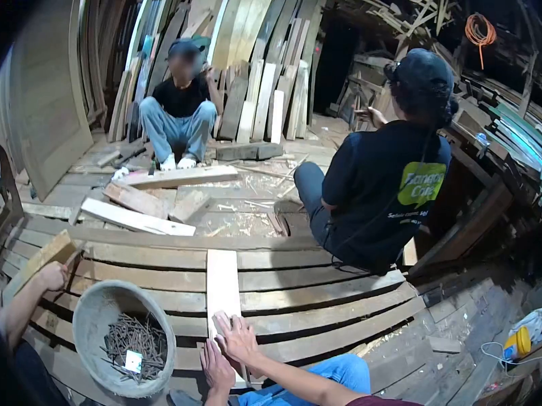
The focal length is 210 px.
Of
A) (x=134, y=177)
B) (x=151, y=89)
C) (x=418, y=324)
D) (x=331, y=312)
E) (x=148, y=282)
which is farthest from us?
(x=151, y=89)

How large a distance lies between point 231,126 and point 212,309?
56.72 inches

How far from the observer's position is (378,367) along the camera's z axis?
0.552m

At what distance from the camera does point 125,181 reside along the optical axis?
989 millimetres

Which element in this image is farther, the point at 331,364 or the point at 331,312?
the point at 331,312

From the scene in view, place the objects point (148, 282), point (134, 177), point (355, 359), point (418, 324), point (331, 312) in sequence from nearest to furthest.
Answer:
point (355, 359) < point (148, 282) < point (331, 312) < point (418, 324) < point (134, 177)

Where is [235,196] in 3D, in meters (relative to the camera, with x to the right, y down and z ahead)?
(-0.200, -0.037, 1.173)

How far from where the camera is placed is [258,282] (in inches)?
27.87

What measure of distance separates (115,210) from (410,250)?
5.124ft

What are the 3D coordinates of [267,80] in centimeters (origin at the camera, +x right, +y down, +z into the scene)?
(-5.9, -107.6, 161.5)

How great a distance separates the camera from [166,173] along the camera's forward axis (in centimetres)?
112.1

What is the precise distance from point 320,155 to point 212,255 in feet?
4.345

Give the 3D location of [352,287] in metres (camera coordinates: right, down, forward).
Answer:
(0.327, 0.350, 0.757)

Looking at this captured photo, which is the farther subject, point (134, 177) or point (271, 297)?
point (134, 177)

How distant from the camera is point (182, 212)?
941mm

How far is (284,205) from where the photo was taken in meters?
1.207

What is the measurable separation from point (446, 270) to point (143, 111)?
2.099 meters

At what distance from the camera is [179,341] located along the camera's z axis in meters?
0.516

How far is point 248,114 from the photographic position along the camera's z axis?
1647 millimetres

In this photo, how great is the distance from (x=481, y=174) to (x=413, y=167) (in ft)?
1.785

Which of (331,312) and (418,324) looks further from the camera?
(418,324)

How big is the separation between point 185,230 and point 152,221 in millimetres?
178

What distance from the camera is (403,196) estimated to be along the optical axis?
0.522m
